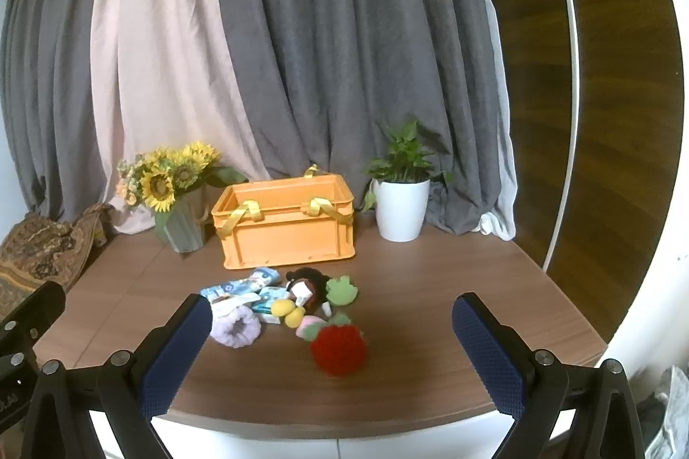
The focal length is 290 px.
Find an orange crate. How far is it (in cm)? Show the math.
Location: (288, 222)
Edge pixels: (215, 230), (353, 213)
Size in the image = sqrt((353 - 215)^2 + (230 - 213)^2) = 139 px
Actual size ≈ 28.3 cm
Distance = focal length * actual size / size in the image = 290 * 28.3 / 139 = 59.0 cm
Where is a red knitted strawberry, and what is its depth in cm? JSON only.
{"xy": [340, 348], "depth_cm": 35.6}
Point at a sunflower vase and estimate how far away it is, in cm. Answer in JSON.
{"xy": [175, 196], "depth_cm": 56.3}
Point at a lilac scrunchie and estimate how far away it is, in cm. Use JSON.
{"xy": [235, 328], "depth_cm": 40.6}
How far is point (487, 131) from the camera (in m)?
0.589
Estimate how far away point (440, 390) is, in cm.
31.7
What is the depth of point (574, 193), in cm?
41.2
